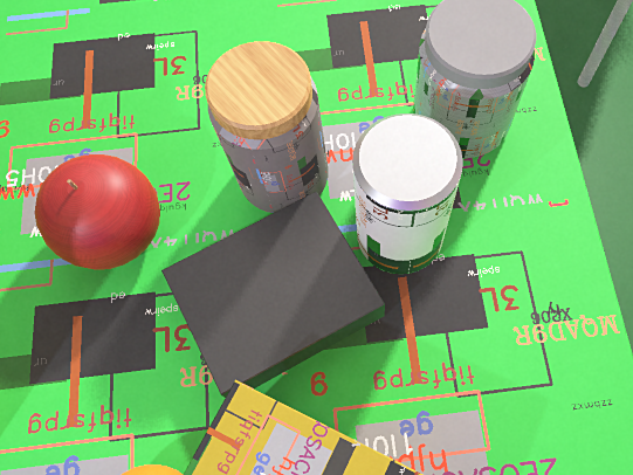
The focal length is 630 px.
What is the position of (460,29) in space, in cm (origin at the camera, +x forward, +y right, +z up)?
(42.0, 9.7, 14.0)

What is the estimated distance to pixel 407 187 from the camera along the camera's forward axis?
36.1 cm

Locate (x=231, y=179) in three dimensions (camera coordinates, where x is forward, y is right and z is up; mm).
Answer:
(512, -68, 47)

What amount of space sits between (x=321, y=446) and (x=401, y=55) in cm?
34.6

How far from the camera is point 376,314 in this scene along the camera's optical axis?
0.440 metres

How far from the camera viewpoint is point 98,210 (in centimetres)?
42.9

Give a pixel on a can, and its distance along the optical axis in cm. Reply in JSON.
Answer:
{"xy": [404, 190], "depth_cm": 36.1}

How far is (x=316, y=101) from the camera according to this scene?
1.343 feet

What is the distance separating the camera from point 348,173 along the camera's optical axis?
19.90 inches

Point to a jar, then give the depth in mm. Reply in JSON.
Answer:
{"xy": [268, 123], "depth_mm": 383}

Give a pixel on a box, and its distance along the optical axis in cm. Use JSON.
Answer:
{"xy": [273, 294], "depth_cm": 43.8}

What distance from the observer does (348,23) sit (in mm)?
562

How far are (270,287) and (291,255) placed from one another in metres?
0.027

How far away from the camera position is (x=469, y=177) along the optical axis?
495 millimetres

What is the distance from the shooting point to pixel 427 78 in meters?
0.436
